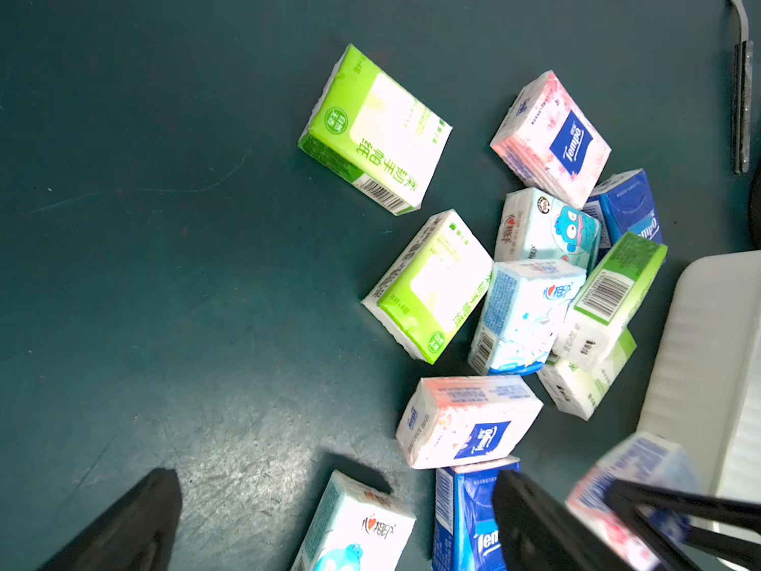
State the lateral offset of the green packet seen at (375, 135) with respect to the gripper tips. I need it in m. Number only. Use signs: + is right. -> 0.019
What planar nudge makes the fingers point straight at the light blue cartoon packet seen at (361, 525) (m)? Number only. Use signs: + is right and up. -> (0.012, -0.102)
With 0.28 metres more along my pointing direction, would I still be short of the green packet seen at (375, 135)? Reply YES or NO. -> NO.
